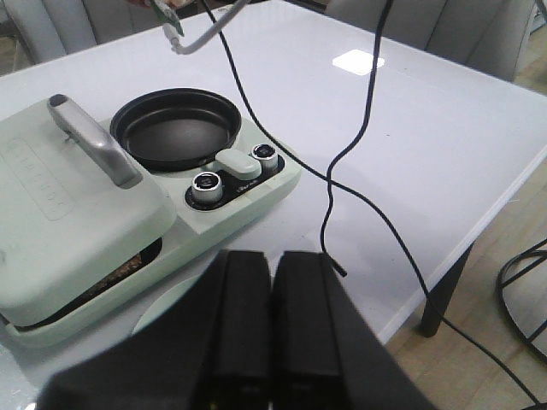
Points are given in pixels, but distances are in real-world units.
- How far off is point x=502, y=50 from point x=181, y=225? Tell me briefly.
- I'd say 75.5 centimeters.
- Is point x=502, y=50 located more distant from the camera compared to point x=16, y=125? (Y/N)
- Y.
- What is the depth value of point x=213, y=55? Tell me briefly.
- It's about 86.9 centimeters away.
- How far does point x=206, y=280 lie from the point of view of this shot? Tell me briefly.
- It's 9.9 centimeters away.
